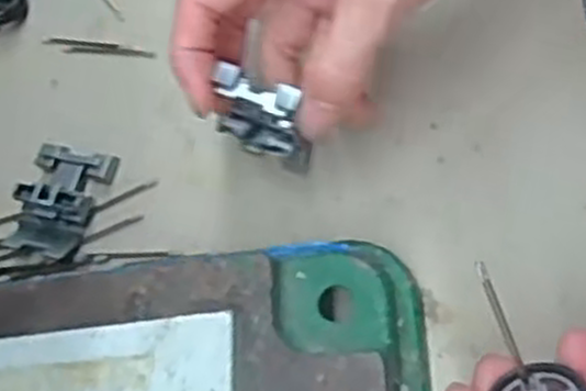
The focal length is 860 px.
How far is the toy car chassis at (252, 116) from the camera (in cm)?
30.2
